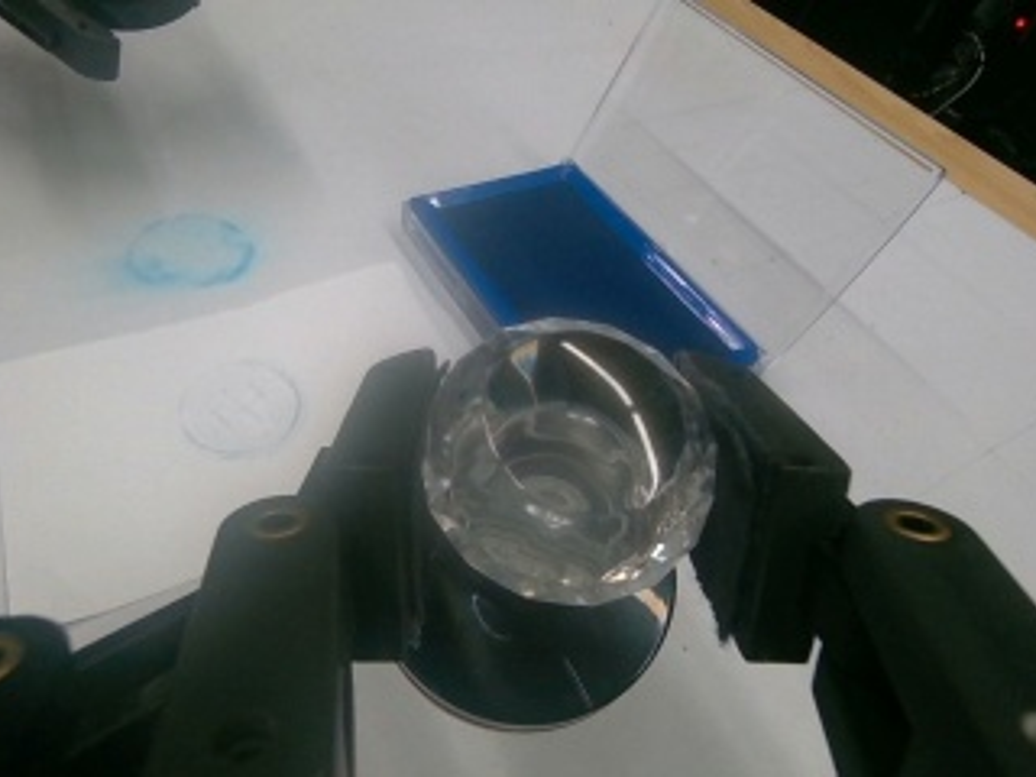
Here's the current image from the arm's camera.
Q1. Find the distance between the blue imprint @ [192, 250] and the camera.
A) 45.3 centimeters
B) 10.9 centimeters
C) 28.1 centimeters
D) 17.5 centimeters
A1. C

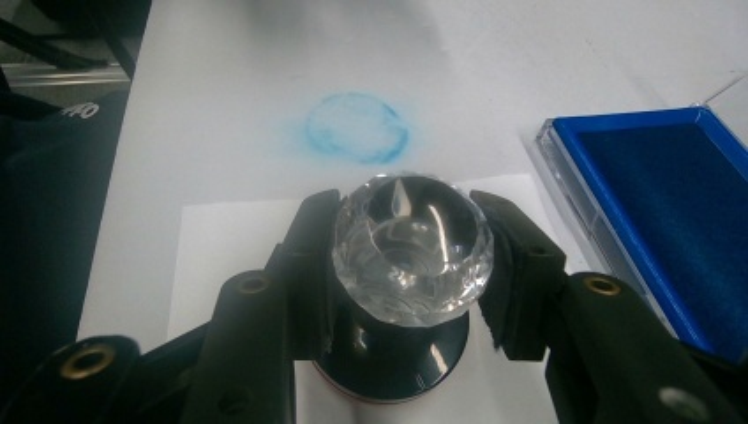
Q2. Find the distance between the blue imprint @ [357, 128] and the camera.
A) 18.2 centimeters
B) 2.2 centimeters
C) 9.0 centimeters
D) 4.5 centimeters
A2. A

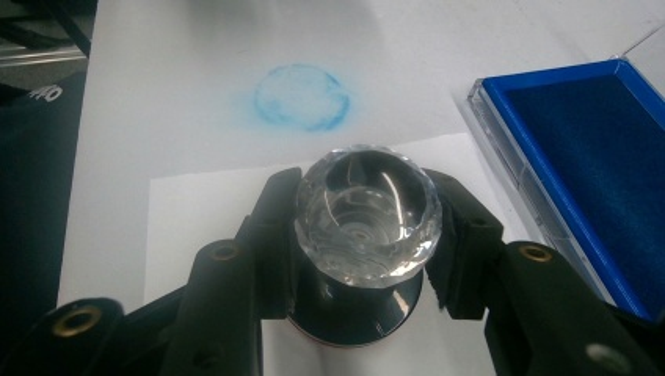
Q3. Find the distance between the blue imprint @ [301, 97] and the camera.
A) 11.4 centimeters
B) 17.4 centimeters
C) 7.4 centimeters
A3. B

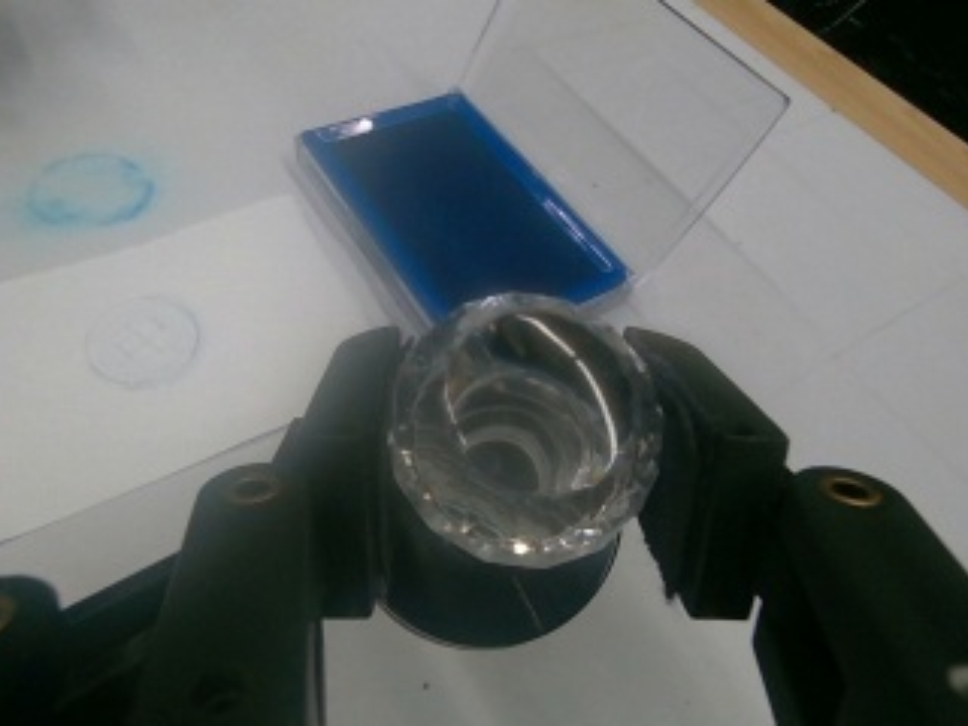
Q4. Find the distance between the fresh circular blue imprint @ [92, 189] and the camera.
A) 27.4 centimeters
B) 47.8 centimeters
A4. A

